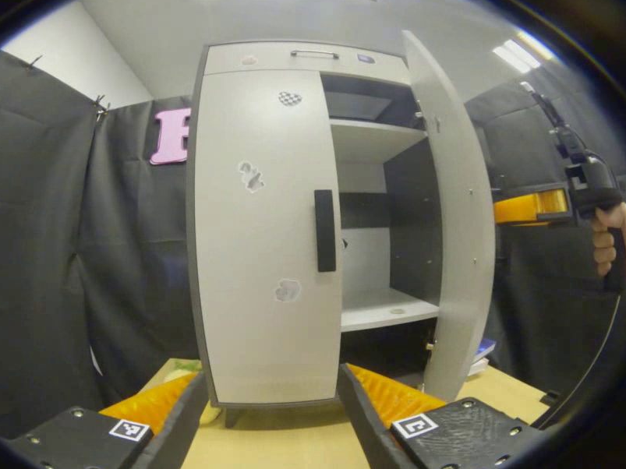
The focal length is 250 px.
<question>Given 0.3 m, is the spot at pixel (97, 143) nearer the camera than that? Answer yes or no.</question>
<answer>No</answer>
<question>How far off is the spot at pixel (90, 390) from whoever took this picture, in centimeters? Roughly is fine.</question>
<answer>48 cm</answer>
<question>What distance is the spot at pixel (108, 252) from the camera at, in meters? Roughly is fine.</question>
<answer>0.75 m</answer>
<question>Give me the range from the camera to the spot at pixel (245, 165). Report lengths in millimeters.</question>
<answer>428 mm</answer>
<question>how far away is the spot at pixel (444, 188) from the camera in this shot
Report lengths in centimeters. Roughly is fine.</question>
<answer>48 cm</answer>
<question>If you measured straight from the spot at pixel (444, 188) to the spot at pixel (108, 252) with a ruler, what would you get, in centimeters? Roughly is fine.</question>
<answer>115 cm</answer>
